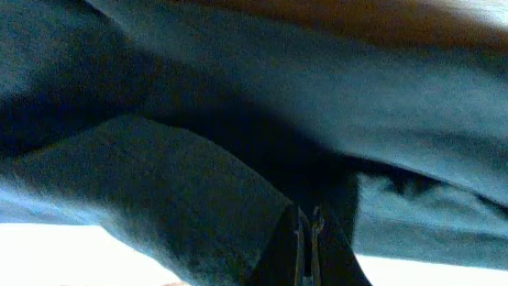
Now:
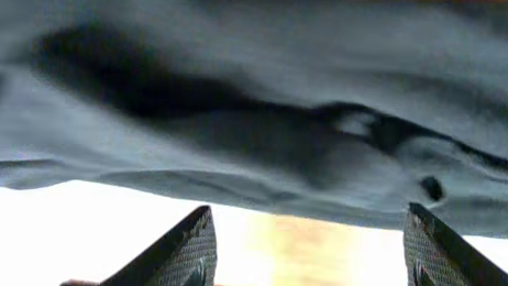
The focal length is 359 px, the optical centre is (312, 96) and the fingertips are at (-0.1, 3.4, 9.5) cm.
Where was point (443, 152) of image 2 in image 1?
[460, 201]
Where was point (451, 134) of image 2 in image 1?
[470, 187]
